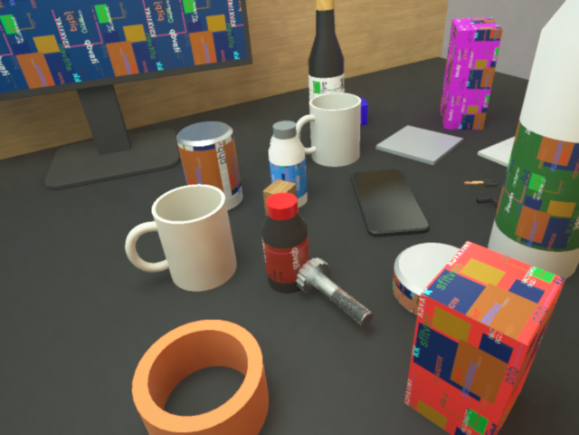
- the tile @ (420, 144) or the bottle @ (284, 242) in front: the bottle
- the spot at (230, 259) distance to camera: 46.7 centimetres
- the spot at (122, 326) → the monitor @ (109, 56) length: 45.4 centimetres
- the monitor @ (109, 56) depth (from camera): 66.9 centimetres
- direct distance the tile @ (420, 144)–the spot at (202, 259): 44.5 centimetres
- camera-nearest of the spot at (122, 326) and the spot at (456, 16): the spot at (122, 326)
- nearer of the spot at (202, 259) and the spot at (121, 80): the spot at (202, 259)
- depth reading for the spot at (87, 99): 70.1 centimetres
